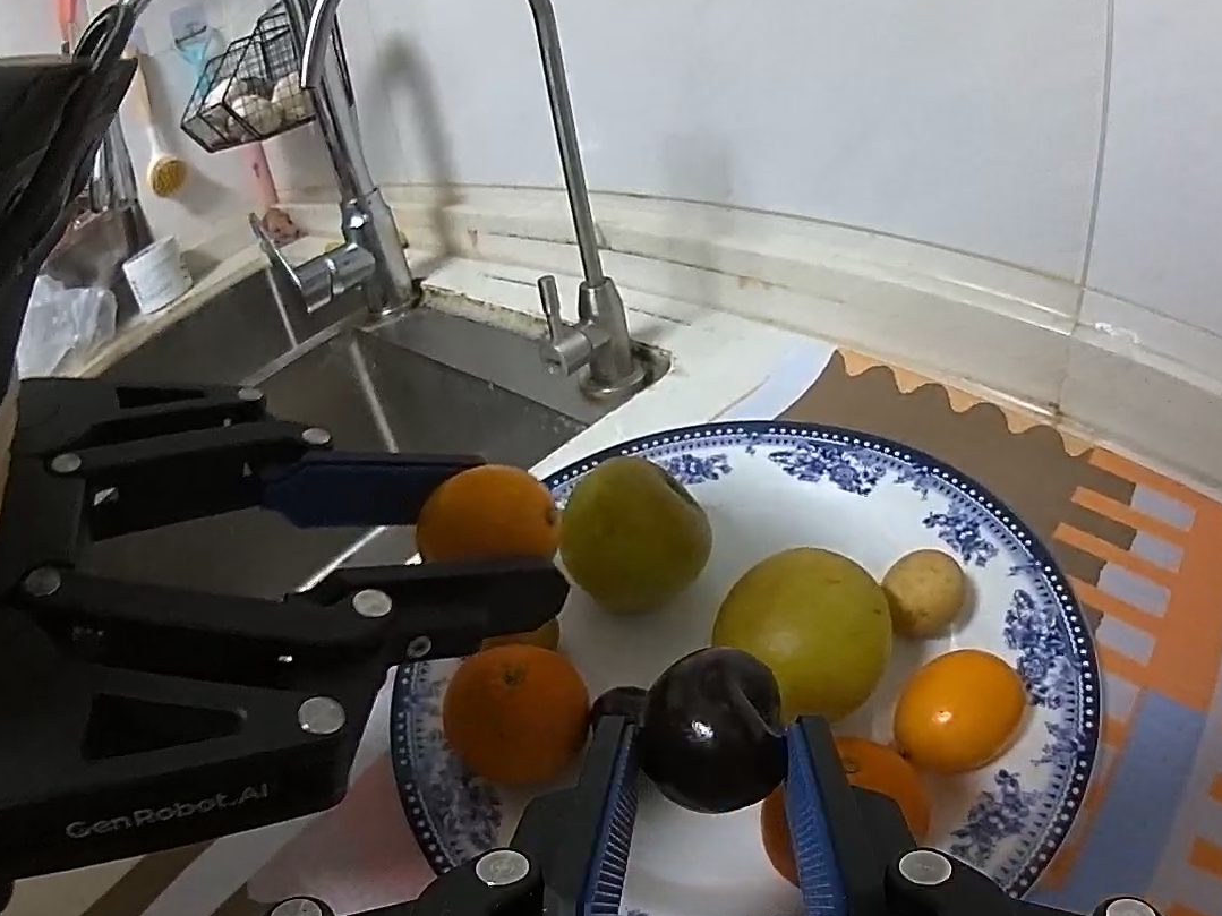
### Looking at a see-through print of this image from behind, is the orange located at 960,707 to the right or left of the green fruit located at 633,532?
Left

### If a gripper meant to grasp the leftmost of the orange located at 960,707 or the green fruit located at 633,532 in the image slipped onto the other one, which did it end up grasping?
The orange

